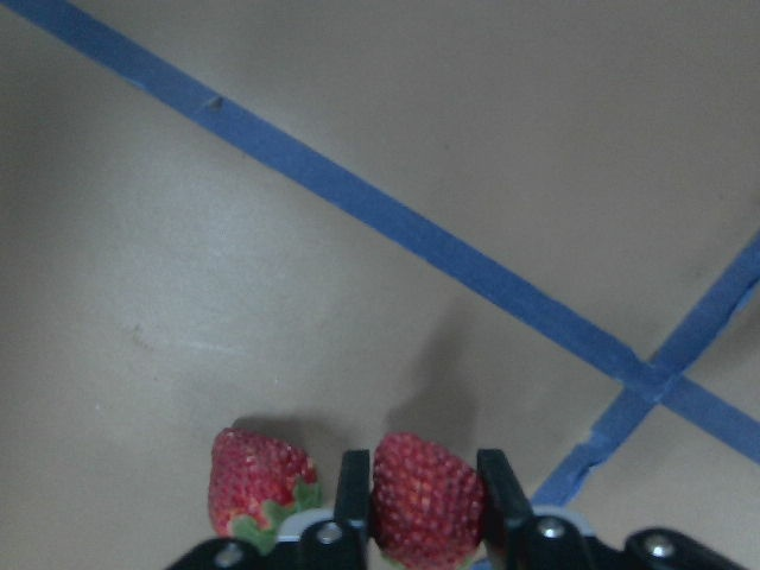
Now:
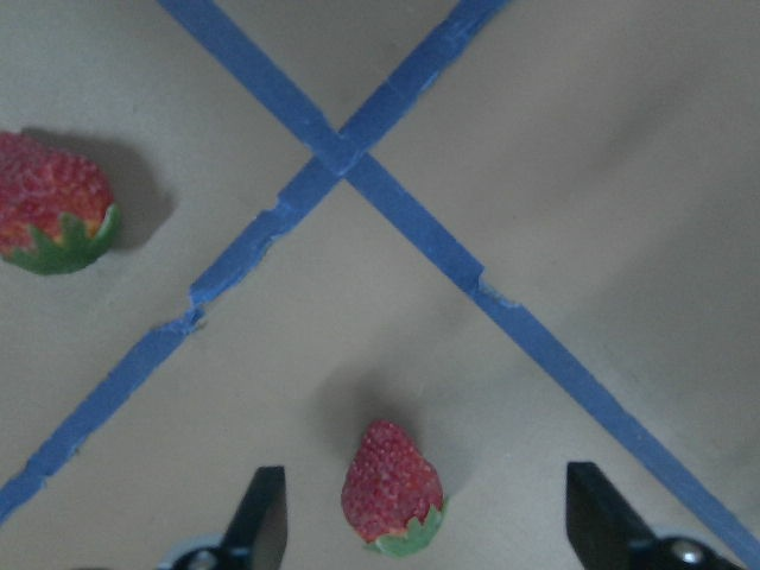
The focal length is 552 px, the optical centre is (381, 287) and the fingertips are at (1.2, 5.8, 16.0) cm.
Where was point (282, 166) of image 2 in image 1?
[594, 402]
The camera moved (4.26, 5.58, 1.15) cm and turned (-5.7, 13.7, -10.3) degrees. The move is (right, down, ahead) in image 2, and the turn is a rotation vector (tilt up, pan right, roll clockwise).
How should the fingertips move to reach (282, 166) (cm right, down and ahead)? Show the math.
In image 1: (594, 402)
Lens distortion: small
Corrected for the turn = (594, 402) rotated by (5.7, -13.7, 10.3) degrees = (434, 363)
Disparity in y = 363 - 166 = 197 px
Pixels from centre = 363 - 287 = 76 px
Depth = (focal length * move down - pixels from centre * move ahead) / disparity = (552 * 5.58 - 76 * 1.15) / 197 = (3080.16 - 87.4) / 197 = 2992.76 / 197 = 15.2 cm
Right of the camera = (x - centre x) * depth / focal length = (282 - 381) * 15.2 / 552 = -2.7 cm
Down from the camera = (y - centre y) * depth / focal length = (166 - 287) * 15.2 / 552 = -3.3 cm
Offset = (right, down, depth) - fingertips = (-2.7, -3.3, 15.2) - (1.2, 5.8, 16.0) = (-3.9, -9.1, -0.8) cm
Is that point where the fingertips would close? no
